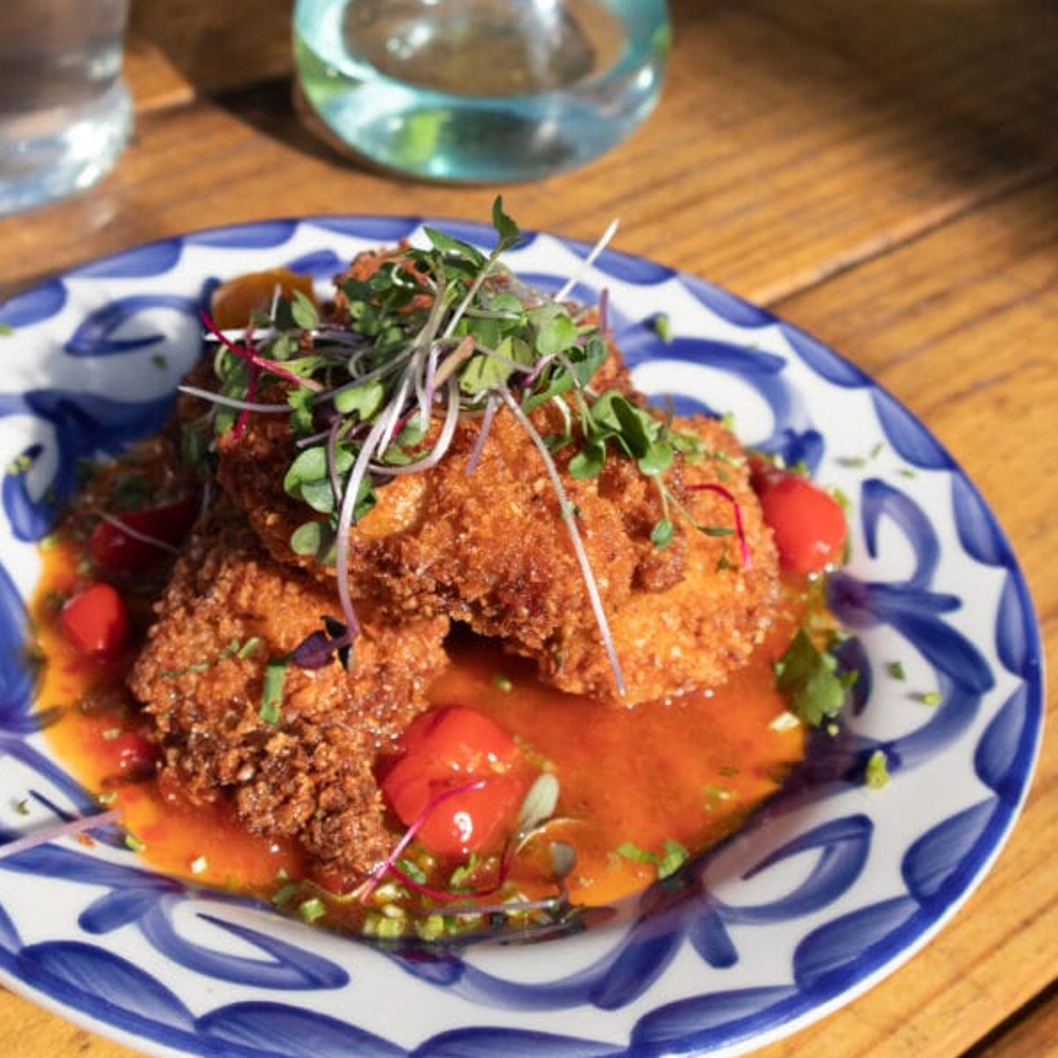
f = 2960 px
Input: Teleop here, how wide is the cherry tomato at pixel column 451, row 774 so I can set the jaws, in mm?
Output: About 25 millimeters.
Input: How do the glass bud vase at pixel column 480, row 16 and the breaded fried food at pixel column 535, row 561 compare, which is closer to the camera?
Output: The breaded fried food is closer to the camera.
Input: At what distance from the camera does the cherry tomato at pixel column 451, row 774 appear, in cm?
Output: Around 52.5 centimeters.
